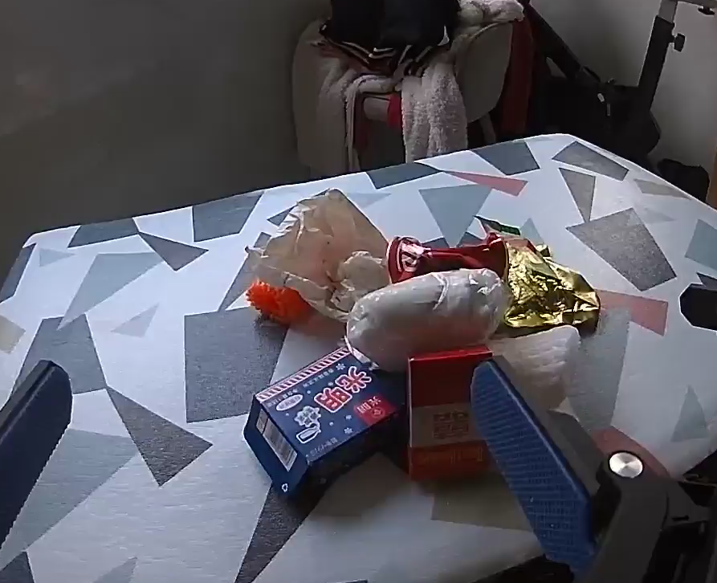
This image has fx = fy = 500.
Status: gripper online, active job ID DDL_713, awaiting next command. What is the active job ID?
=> DDL_713
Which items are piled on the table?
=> Two boxes, a crushed can, crumpled wrappers, a white bundle and something fuzzy and orange
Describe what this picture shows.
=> A gripper with blue fingers reaches toward a small heap of packaging and litter on a table with a geometric pattern, with a draped chair behind it.
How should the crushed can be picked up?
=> Gently, watching for sharp edges
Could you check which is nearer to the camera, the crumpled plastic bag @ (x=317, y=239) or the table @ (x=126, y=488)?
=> The table is closest.
